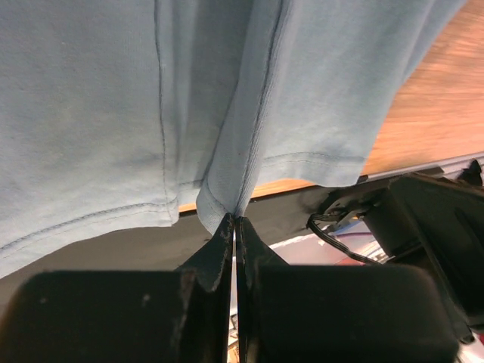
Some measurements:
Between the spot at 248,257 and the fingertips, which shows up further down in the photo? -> the spot at 248,257
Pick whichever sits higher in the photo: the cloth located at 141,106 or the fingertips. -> the cloth located at 141,106
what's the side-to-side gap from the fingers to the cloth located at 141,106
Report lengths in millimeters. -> 34 millimeters left
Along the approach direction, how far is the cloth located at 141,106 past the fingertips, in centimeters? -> 1.0 centimeters
